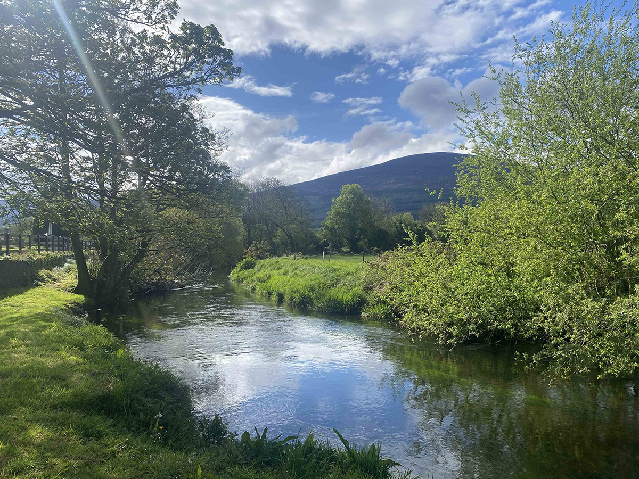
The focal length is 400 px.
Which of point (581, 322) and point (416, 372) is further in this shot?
point (416, 372)

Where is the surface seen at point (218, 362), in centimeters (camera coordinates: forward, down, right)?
(1129, 348, -287)

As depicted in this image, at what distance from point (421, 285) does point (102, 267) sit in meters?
15.7

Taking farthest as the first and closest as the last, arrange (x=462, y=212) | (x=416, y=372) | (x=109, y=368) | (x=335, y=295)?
(x=335, y=295)
(x=462, y=212)
(x=416, y=372)
(x=109, y=368)

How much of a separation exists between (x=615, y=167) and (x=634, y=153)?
155cm

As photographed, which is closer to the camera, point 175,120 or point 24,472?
point 24,472

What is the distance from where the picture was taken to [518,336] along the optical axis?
38.0ft

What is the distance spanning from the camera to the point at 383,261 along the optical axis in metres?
20.9

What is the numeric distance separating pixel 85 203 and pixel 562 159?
1148 cm

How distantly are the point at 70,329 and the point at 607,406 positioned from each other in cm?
1278

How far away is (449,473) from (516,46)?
14855 mm

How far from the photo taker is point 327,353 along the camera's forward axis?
12586 mm

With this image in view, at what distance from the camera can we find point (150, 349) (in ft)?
40.6

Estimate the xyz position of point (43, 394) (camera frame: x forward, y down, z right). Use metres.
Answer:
(5.67, 2.20, -3.93)

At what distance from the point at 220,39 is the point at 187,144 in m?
3.11

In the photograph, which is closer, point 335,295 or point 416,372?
point 416,372

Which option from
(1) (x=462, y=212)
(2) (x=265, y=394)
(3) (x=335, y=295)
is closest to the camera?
(2) (x=265, y=394)

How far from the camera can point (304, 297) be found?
22.6 meters

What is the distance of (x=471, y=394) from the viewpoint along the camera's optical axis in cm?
895

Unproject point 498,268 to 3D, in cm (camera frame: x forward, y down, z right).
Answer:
(1153, 84, 517)

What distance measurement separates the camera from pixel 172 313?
63.4 ft

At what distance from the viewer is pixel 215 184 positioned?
12.2m

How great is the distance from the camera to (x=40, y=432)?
462 centimetres
